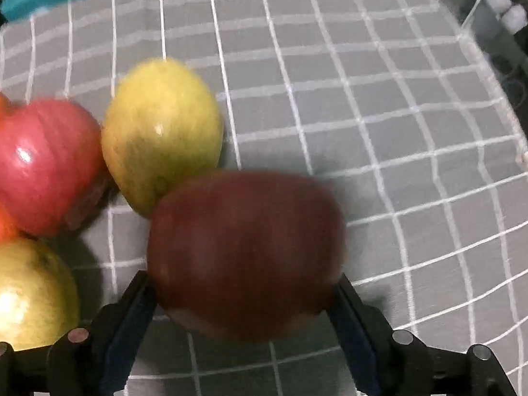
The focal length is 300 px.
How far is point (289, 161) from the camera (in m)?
0.172
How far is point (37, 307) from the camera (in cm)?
9.8
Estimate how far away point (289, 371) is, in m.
0.134
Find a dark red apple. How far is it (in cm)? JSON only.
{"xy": [247, 252], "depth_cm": 8.8}
